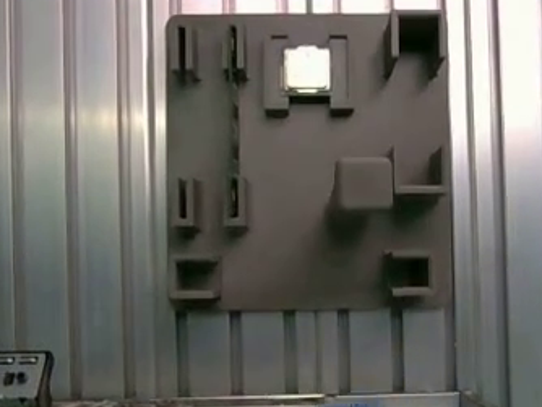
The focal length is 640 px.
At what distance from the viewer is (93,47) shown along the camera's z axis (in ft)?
1.648

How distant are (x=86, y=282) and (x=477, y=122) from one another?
31.3 cm

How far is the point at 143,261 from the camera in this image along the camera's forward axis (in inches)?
18.82

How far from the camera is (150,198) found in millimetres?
484

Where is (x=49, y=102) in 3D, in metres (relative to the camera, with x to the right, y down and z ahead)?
(-0.162, -0.072, 0.499)

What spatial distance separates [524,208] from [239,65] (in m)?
0.232

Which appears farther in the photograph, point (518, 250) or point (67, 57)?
point (67, 57)

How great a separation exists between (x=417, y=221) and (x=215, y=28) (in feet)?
0.666

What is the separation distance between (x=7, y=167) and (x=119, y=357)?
163mm

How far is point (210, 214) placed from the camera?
47.1cm

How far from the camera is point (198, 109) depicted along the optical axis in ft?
1.582

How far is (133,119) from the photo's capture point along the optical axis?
493 millimetres

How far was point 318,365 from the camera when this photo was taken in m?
0.460

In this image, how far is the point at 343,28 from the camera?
0.480 meters

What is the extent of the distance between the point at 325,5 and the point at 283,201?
0.496 ft

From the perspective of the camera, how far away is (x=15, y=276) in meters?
0.483

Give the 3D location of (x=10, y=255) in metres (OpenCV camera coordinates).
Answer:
(-0.190, 0.039, 0.485)

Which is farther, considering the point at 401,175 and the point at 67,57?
the point at 67,57

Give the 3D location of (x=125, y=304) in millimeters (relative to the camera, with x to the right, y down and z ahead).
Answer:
(-106, 74, 475)

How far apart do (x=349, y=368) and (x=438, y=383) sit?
0.220 ft
